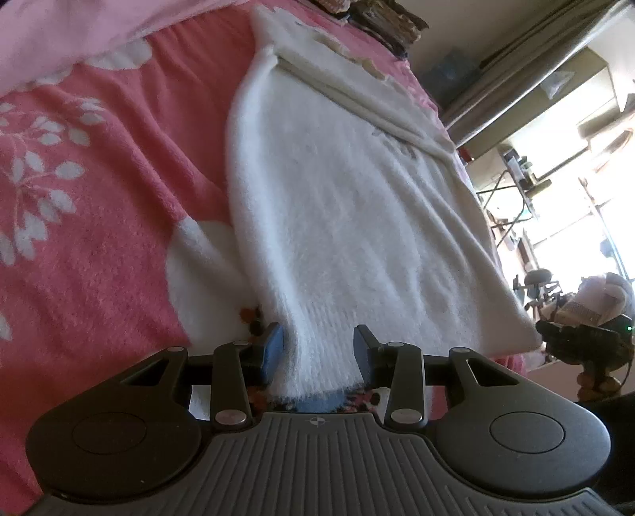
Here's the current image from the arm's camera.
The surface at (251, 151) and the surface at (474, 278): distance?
29.5 centimeters

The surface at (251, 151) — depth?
21.9 centimeters

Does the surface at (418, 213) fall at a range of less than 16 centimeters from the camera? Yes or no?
no

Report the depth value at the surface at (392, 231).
29.1 centimeters

